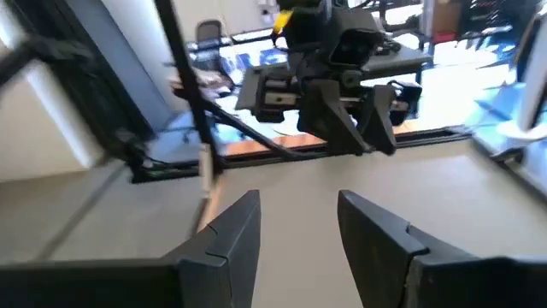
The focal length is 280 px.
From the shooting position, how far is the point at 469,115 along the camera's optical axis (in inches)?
102.17

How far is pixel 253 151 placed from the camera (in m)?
0.90

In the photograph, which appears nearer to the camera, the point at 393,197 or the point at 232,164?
the point at 393,197

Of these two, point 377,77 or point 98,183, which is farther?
point 98,183

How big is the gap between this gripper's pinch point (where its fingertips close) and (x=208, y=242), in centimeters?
5.3

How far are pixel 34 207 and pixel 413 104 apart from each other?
128.38 inches

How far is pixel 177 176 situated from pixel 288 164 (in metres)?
0.35

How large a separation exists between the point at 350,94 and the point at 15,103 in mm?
3390

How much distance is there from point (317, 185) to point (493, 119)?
8.396 ft

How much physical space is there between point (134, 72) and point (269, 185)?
3.13 m

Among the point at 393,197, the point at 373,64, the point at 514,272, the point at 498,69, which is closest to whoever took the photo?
the point at 514,272

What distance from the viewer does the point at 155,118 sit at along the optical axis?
11.109ft

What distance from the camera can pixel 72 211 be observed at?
7.680 ft

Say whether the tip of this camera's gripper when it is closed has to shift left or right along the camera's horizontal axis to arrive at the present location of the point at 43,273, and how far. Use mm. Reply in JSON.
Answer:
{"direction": "left", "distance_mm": 40}

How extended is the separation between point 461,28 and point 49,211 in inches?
145.04

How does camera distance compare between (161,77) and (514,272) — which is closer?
(514,272)

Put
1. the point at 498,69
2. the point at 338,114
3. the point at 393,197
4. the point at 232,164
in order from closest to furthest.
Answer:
the point at 338,114
the point at 393,197
the point at 232,164
the point at 498,69

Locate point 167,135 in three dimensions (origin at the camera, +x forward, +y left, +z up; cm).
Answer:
(335.1, 135.7, 22.6)

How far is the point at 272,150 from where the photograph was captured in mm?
818

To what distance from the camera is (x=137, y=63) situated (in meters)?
3.30

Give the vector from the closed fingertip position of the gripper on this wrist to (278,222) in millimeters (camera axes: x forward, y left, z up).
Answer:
(525, 13, -136)

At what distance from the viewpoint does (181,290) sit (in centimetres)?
3.5

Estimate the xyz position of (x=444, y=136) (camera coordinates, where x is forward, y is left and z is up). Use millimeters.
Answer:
(807, -481, 52)

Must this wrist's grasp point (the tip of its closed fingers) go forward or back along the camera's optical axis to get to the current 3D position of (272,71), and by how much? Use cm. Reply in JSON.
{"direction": "forward", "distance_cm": 14.4}

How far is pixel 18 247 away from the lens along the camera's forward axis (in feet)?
6.74

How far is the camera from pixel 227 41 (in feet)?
10.53

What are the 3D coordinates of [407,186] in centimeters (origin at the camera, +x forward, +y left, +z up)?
(66.6, -30.7, -7.6)
